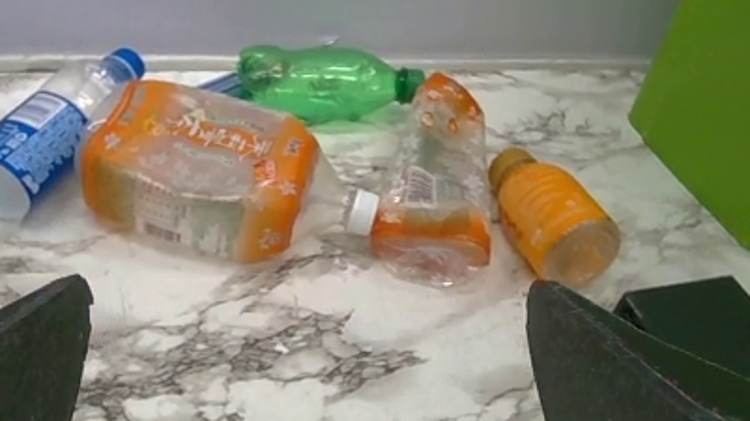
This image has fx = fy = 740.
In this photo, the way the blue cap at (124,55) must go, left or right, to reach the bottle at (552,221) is right.
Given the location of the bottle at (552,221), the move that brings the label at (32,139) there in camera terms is 13.7 inches to the right, 2.2 inches down and 1.0 inches forward.
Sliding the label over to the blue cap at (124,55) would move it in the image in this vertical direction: up.
